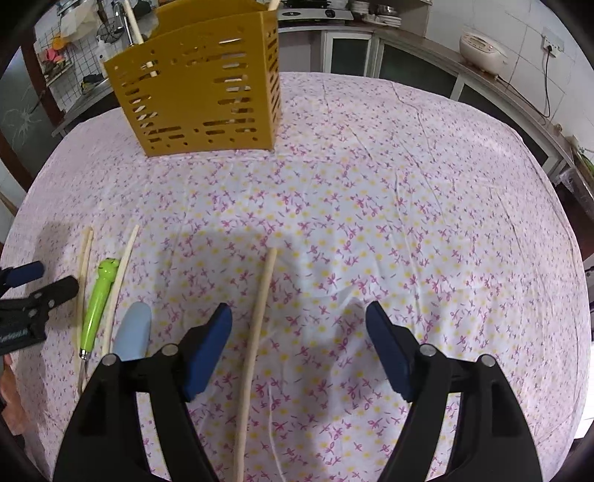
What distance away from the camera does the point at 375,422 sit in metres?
0.10

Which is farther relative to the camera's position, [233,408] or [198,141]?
[198,141]

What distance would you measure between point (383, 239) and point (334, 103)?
19.1 centimetres

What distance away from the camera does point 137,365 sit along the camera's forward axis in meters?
0.06

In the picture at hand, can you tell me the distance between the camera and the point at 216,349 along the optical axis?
0.09 m

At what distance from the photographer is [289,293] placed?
13.7 cm

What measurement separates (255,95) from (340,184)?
10.1 cm

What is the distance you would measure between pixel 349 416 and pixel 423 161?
0.23m

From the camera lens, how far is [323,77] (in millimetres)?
284

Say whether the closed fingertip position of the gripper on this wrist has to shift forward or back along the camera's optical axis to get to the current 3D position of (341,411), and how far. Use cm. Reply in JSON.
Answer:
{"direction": "back", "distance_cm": 2.7}

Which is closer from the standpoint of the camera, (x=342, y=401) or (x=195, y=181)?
(x=342, y=401)

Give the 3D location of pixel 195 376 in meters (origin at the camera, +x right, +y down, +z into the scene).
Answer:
(-0.036, 0.047, 0.065)

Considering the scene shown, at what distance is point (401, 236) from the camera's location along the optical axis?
0.15 meters

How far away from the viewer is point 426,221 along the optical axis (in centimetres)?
16.0

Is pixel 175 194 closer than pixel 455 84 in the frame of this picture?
Yes

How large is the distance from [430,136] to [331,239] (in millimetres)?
194

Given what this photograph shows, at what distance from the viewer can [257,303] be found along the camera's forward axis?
134 mm

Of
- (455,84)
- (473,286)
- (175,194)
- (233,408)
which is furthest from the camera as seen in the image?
(455,84)

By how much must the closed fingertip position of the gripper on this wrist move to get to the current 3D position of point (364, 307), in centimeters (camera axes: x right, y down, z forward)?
(4.0, 0.3, 0.3)

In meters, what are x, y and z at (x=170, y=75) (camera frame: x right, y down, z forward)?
(-0.103, -0.137, 0.127)

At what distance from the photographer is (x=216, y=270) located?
0.473 feet

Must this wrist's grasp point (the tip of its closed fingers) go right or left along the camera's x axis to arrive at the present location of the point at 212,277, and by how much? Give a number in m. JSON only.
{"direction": "left", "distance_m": 0.057}

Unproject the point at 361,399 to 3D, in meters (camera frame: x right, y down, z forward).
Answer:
(0.036, 0.090, 0.106)

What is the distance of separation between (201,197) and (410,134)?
0.23m

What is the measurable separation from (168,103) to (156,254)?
133 mm

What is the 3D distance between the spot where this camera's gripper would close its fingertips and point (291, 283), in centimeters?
1.7

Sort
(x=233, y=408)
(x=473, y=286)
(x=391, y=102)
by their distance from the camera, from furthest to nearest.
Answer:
(x=391, y=102)
(x=473, y=286)
(x=233, y=408)
